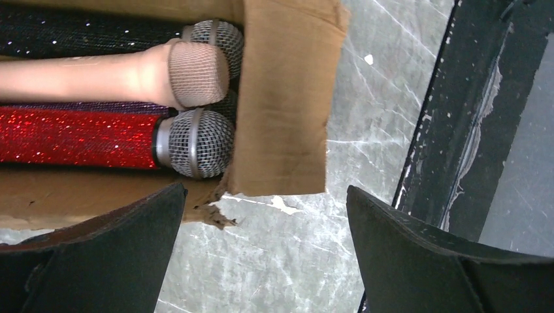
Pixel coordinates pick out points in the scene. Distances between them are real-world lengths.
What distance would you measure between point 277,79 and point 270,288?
0.821 ft

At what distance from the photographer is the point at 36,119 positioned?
0.192 m

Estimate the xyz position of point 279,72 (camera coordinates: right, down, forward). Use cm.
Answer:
(0.2, -4.7, 15.5)

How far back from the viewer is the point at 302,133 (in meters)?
0.168

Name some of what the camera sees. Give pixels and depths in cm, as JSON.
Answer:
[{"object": "red mic", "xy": [78, 137], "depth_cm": 18.9}, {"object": "dark mic", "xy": [85, 30], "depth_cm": 21.4}, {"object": "purple mic", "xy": [78, 105], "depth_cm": 20.6}, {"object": "peach mic", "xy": [98, 75], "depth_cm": 19.7}]

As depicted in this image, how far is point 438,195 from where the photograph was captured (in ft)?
1.054

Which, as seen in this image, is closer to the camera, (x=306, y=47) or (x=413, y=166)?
(x=306, y=47)

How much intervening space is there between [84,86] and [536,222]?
19.59 inches

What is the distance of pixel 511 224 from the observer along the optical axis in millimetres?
339

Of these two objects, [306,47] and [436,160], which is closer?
[306,47]

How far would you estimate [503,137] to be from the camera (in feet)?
1.042

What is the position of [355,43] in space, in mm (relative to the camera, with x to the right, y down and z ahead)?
(80, -116, 284)

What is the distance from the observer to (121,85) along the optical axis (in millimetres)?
196

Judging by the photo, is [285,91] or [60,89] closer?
[285,91]

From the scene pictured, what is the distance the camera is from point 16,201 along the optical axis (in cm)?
16.7

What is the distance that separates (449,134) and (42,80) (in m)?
0.380

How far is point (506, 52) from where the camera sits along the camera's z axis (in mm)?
301

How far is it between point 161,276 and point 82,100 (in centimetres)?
15.7
